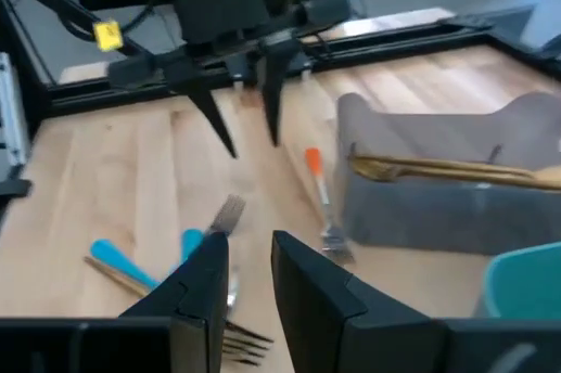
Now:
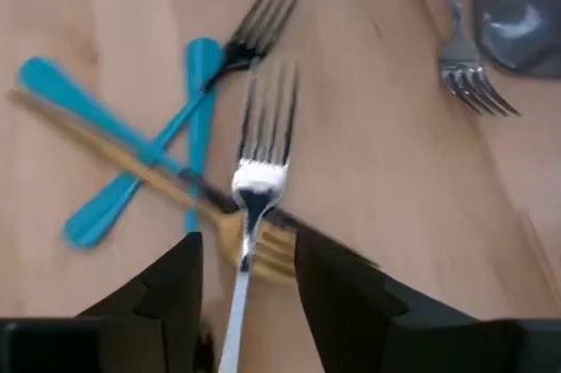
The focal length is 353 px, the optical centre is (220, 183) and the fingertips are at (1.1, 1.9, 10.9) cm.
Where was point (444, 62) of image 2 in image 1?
[323, 239]
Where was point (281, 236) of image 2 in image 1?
[231, 335]
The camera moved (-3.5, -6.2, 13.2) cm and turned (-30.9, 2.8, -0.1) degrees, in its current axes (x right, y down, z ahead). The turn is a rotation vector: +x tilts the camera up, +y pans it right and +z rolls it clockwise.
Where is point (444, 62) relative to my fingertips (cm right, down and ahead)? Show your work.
Same point in image 1: (323, 239)
Lens distortion: small
Without the rotation = (323, 239) rotated by (30.9, -2.8, 0.1) degrees = (310, 42)
Parallax in x = 310 - 444 = -134 px
Pixels from centre = 310 - 220 = 90 px
Depth = (focal length · move right - pixels from centre · move ahead) / parallax = (353 · (-3.5) - 90 · 13.2) / (-134) = (-1235.5 - 1188) / (-134) = -2423.5 / (-134) = 18.1 cm
Right of the camera ≈ 11.7 cm
Down from the camera ≈ -6.3 cm
From the fingertips = (right, down, depth) - fingertips = (11.7, -6.3, 18.1) - (1.1, 1.9, 10.9) = (10.6, -8.2, 7.2) cm
Between the fingers? no
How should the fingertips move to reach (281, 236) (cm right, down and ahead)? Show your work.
Same point in image 1: (231, 335)
Lens distortion: small
Without the rotation = (231, 335) rotated by (30.9, -2.8, 0.1) degrees = (213, 136)
Parallax in y = 136 - 236 = -100 px
Pixels from centre = 136 - 183 = -47 px
Depth = (focal length · move down - pixels from centre · move ahead) / parallax = (353 · (-6.2) - (-47) · 13.2) / (-100) = (-2188.6 - (-620.4)) / (-100) = -1568.2 / (-100) = 15.7 cm
Right of the camera = (x - centre x) · depth / focal length = (281 - 220) · 15.7 / 353 = 2.7 cm
Down from the camera = (y - centre y) · depth / focal length = (236 - 183) · 15.7 / 353 = 2.4 cm
From the fingertips = (right, down, depth) - fingertips = (2.7, 2.4, 15.7) - (1.1, 1.9, 10.9) = (1.6, 0.5, 4.8) cm
Between the fingers? no
